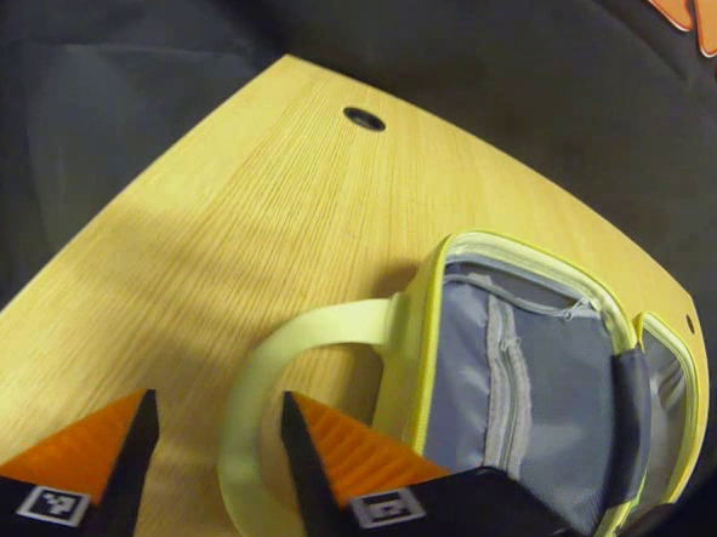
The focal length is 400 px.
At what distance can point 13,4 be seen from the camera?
24.5cm

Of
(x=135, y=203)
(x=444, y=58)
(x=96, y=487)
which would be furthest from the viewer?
(x=444, y=58)

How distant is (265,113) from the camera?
0.368m

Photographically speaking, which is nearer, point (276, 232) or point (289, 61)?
point (276, 232)

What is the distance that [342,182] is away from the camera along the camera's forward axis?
0.338m

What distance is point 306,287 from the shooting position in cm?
24.1

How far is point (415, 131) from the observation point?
487mm

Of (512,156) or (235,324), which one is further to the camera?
(512,156)

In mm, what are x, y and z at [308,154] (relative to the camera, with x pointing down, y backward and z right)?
(-120, -347, -43)

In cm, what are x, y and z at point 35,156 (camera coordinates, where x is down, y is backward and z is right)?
(-19.7, -42.4, -49.1)

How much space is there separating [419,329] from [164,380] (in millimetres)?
124

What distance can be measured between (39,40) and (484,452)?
0.709 m

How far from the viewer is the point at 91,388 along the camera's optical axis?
0.464 feet

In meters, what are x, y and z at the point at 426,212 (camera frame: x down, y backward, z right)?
(-0.058, -0.366, 0.067)

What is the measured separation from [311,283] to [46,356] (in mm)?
163

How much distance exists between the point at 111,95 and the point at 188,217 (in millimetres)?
392

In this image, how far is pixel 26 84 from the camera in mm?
344

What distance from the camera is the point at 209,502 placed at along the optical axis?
13.4 cm

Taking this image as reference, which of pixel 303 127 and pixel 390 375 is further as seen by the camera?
pixel 303 127

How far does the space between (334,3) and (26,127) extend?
0.514m

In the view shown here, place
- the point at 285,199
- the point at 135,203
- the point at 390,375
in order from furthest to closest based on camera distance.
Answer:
the point at 285,199, the point at 135,203, the point at 390,375

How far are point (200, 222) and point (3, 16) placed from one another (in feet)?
1.647

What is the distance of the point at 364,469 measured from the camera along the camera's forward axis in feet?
0.321
